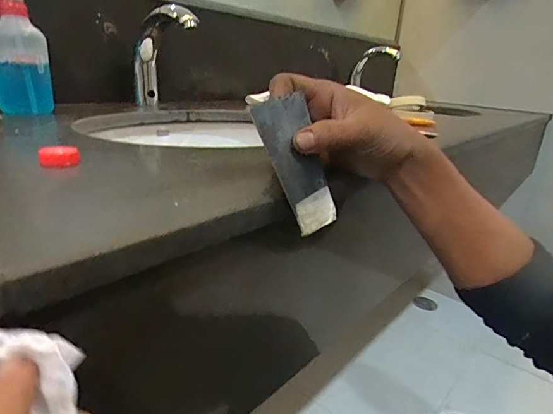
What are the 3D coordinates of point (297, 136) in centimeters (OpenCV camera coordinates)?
(1.6, -5.1, 28.4)

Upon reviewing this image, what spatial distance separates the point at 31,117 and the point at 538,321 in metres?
0.68

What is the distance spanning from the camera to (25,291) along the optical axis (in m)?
0.16

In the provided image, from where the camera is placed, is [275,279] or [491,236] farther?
[275,279]

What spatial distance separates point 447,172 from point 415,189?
0.101 ft

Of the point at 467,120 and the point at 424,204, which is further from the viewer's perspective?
the point at 467,120

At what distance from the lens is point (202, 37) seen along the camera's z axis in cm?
103.6

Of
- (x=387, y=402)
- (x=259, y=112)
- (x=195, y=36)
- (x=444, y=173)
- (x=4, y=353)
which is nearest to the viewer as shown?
(x=4, y=353)

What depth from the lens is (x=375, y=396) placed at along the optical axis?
117.7cm

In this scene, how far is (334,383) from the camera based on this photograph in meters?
1.19

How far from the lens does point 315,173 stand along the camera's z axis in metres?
0.30

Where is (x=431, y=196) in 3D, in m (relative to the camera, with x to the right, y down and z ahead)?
(0.143, -0.010, 0.362)

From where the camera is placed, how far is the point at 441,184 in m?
0.35

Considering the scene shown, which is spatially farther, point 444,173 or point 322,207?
point 444,173

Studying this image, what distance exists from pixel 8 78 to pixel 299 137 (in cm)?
46.7

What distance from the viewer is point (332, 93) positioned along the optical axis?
12.10 inches

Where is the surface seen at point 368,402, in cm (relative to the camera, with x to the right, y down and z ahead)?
(26.9, 57.5, 115.1)

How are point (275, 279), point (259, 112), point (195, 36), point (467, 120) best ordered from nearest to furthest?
1. point (259, 112)
2. point (275, 279)
3. point (195, 36)
4. point (467, 120)

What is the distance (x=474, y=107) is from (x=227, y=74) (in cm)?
102.7

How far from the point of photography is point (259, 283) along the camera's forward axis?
0.65 meters

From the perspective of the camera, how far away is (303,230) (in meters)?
0.28

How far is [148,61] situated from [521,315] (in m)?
0.68

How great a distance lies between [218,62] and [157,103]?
384mm
